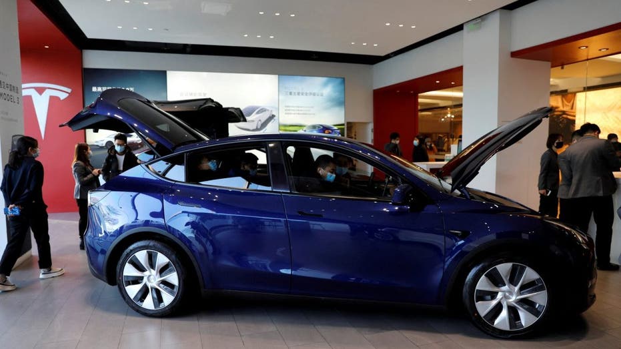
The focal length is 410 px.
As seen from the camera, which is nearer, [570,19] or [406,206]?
[406,206]

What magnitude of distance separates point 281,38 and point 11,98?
566 centimetres

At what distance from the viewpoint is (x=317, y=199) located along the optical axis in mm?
2895

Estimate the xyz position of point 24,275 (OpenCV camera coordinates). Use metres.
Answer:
(-3.13, 1.10, 4.50)

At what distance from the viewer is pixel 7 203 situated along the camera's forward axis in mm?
4098

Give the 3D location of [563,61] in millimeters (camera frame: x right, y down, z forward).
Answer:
(5063, -2252, 8203)

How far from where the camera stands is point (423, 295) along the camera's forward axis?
2.82m

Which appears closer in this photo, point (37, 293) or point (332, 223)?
point (332, 223)

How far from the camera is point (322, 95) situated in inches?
470

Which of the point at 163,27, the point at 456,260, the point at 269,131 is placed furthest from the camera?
the point at 269,131

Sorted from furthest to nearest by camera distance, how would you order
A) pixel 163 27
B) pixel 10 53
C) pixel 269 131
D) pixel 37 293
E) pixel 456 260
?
pixel 269 131 → pixel 163 27 → pixel 10 53 → pixel 37 293 → pixel 456 260

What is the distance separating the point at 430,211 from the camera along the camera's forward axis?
9.14ft

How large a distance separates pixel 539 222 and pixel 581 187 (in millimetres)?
2285

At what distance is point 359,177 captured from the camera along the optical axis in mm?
2980

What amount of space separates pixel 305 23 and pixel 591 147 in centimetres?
555

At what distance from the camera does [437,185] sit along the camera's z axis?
3.00 metres

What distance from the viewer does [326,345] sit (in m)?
2.75

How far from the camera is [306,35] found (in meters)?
9.02

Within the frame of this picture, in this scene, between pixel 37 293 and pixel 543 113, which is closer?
pixel 543 113

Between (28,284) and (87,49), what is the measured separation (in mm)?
7593

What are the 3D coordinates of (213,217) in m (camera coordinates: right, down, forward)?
(-0.70, 0.31, 2.96)

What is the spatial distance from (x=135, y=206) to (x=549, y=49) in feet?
24.0

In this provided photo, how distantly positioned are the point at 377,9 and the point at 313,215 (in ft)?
18.5
